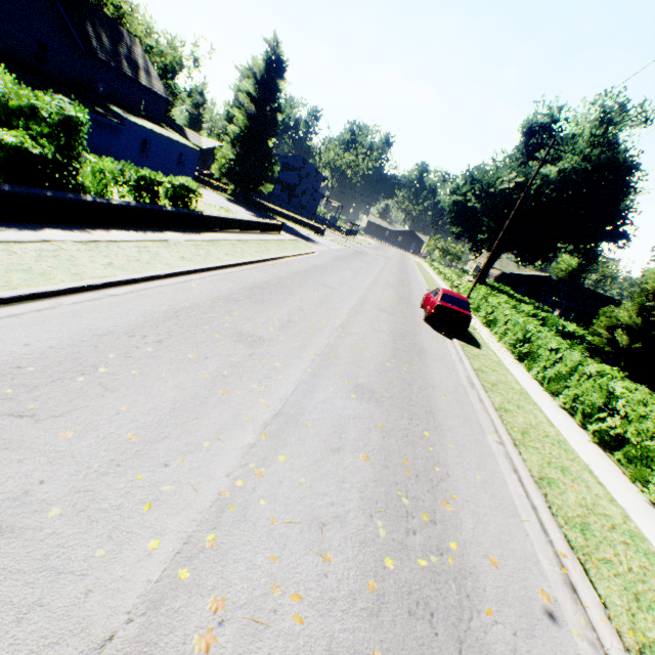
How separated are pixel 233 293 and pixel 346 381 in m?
4.36

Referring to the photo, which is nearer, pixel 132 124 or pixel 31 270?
pixel 31 270

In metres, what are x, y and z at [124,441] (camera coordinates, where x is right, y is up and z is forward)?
(-2.21, -1.24, 3.55)

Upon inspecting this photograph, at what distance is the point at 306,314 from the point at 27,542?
7771 mm

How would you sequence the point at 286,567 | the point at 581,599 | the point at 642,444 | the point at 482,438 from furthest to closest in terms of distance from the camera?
the point at 642,444
the point at 482,438
the point at 581,599
the point at 286,567

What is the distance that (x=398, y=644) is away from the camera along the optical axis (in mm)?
2779

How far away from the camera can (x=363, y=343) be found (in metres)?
9.40

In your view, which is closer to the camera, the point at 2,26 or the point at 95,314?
the point at 95,314

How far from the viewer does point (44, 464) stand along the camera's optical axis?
9.93 feet

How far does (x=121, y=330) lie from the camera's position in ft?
17.9

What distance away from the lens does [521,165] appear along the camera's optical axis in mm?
37969

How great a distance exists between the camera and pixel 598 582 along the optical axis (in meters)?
4.16

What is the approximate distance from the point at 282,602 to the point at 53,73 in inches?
1431

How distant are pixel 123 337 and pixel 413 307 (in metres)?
14.9

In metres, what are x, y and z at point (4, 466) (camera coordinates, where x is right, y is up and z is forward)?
(-2.84, -1.22, 2.88)

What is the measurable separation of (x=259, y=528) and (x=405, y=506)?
6.57 feet

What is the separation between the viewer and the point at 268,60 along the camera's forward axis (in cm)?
3219

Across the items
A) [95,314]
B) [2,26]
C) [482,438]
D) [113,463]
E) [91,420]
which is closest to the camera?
[113,463]

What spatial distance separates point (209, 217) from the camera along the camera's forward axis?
1516 centimetres

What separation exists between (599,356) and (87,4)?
53783mm

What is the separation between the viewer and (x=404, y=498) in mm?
4363

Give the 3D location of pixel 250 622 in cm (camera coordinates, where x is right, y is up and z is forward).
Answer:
(-60, -228, 253)

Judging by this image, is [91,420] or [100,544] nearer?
[100,544]
